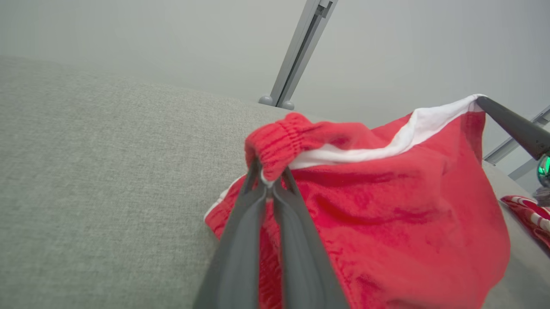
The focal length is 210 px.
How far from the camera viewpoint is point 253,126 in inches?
9.96

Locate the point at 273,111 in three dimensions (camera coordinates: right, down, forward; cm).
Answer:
(0.0, -5.3, 30.5)

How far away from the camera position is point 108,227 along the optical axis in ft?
0.40

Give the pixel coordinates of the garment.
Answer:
(386, 193)

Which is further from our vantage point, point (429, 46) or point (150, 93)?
point (429, 46)

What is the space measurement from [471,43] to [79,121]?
0.86 metres

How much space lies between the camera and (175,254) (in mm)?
123

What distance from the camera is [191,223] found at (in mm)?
140

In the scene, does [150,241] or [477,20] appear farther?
[477,20]

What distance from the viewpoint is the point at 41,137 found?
0.15 meters

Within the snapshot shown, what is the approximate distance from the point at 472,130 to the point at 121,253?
1.117 feet

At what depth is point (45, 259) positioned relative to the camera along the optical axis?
0.326 ft

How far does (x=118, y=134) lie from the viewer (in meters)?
0.17

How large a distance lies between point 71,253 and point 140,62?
0.51 meters

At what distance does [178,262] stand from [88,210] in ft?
0.21

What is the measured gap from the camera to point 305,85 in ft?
1.98

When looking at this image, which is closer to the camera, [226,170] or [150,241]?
[150,241]

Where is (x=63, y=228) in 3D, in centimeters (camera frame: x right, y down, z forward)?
(-11.9, 4.5, 11.2)
